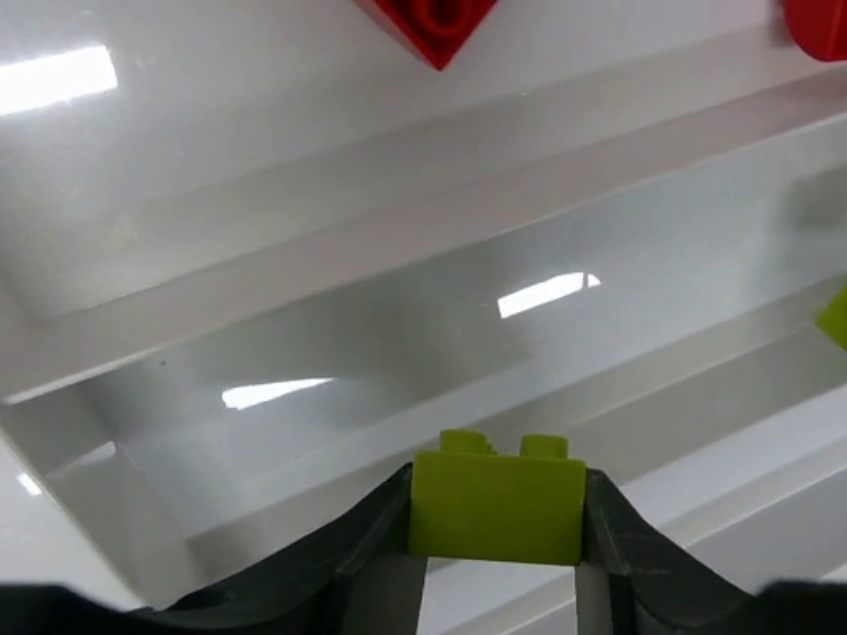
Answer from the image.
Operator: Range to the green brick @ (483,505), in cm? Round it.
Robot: Approx. 12 cm
